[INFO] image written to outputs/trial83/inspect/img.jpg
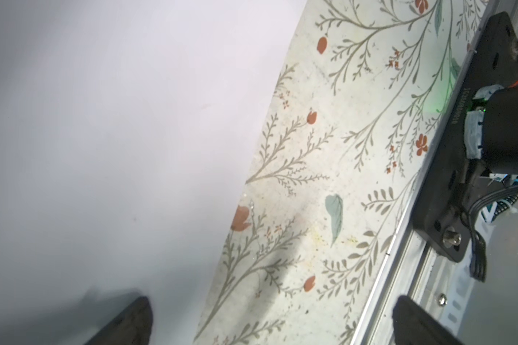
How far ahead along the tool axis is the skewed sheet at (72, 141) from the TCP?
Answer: 18 millimeters
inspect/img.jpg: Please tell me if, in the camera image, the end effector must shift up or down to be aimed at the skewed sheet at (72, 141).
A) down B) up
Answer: B
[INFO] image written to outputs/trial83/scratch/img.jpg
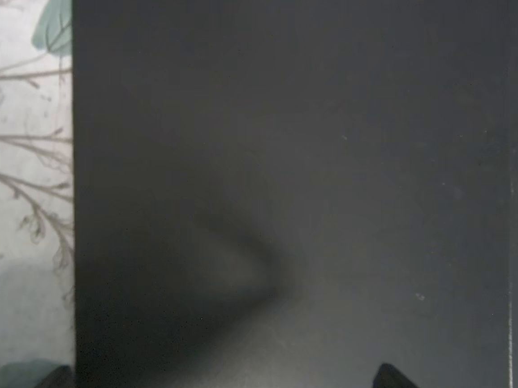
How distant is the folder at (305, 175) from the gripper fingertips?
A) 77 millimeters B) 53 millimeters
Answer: A
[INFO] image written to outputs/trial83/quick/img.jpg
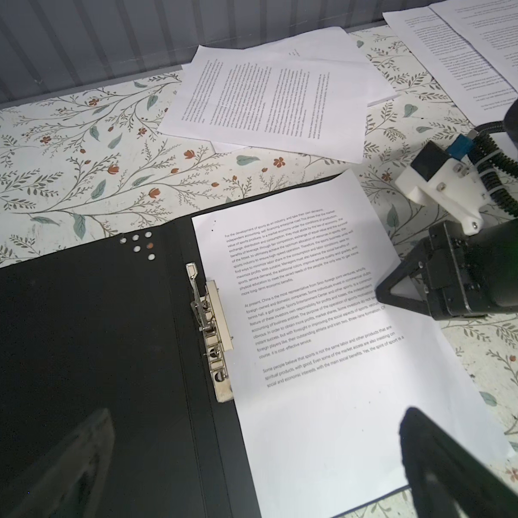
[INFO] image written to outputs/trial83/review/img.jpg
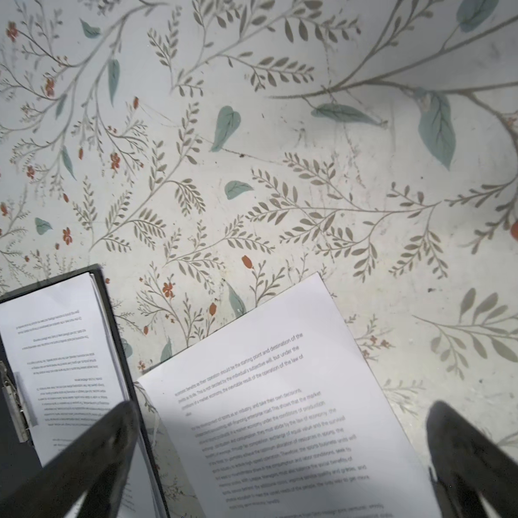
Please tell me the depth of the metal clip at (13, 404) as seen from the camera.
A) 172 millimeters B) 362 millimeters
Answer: B
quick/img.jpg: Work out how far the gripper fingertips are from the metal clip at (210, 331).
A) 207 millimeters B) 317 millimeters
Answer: A
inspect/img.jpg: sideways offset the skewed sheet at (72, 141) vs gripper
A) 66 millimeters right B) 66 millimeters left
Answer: B
